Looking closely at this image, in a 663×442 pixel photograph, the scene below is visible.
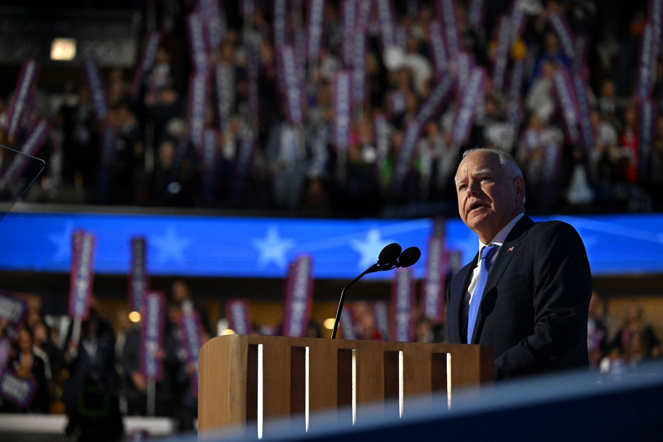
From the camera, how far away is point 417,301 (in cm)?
1462

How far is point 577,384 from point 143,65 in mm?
15636

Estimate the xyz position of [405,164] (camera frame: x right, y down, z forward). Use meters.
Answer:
(0.64, -0.49, 15.10)

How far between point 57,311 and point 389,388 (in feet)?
37.6

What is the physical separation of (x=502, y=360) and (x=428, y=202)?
11.3 metres

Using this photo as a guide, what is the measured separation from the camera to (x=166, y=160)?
15.0 meters

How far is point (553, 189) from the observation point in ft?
47.5

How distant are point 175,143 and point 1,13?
3347mm

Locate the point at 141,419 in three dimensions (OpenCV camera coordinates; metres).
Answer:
(-1.48, 1.54, 13.59)

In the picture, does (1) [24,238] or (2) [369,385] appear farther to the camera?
(1) [24,238]

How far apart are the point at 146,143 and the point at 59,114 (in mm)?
813

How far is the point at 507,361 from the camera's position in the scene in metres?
3.38

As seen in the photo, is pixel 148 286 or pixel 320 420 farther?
pixel 148 286

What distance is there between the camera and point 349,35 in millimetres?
17078

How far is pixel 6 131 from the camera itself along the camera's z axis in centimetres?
1484

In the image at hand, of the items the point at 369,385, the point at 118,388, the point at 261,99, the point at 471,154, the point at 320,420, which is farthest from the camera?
the point at 261,99

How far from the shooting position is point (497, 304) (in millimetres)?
3771

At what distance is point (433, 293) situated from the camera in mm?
14180

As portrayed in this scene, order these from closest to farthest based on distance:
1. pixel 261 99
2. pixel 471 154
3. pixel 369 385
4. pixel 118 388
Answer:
1. pixel 369 385
2. pixel 471 154
3. pixel 118 388
4. pixel 261 99

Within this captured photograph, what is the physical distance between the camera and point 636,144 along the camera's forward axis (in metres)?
14.5

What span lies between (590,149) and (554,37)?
7.20 ft

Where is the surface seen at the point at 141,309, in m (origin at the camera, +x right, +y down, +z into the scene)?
(-1.56, 0.72, 14.34)

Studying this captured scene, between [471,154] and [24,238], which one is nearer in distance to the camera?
[471,154]
